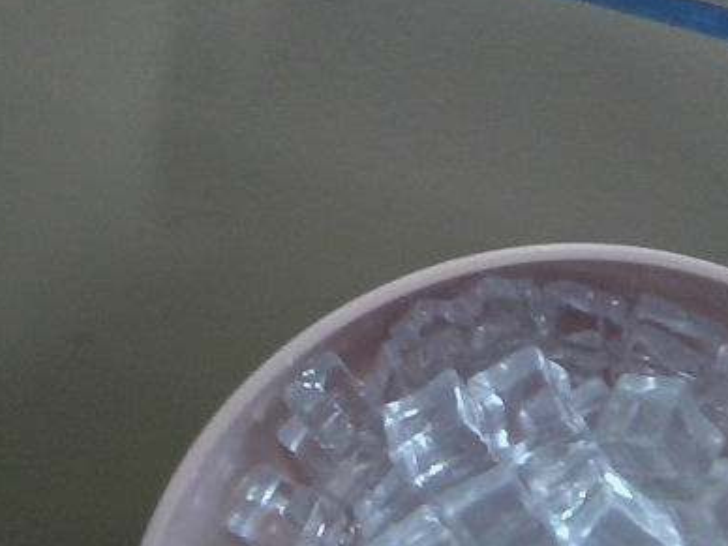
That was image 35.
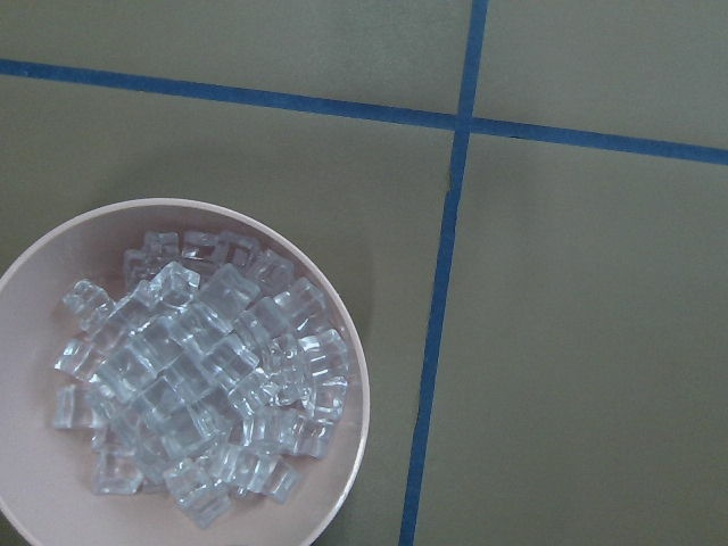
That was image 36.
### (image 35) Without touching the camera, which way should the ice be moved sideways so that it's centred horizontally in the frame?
Left.

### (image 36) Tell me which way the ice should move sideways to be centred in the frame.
Right.

